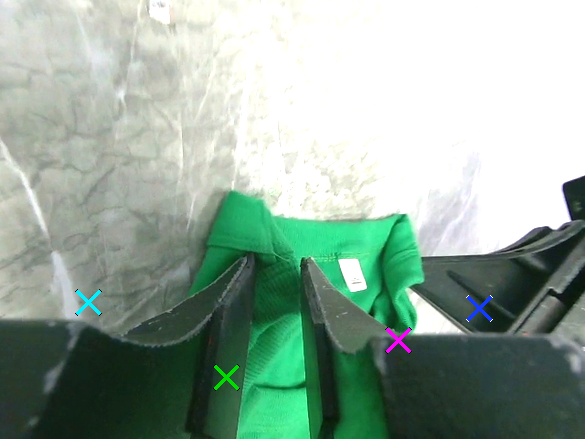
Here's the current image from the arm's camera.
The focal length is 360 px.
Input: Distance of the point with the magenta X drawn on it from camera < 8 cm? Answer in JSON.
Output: {"estimate": true}
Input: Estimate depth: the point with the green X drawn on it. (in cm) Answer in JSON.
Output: {"estimate_cm": 9.2}
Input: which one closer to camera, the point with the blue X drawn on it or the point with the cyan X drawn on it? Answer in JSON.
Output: {"estimate": "point with the cyan X drawn on it"}
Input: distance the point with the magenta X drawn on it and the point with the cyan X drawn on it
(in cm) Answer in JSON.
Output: {"estimate_cm": 11.4}
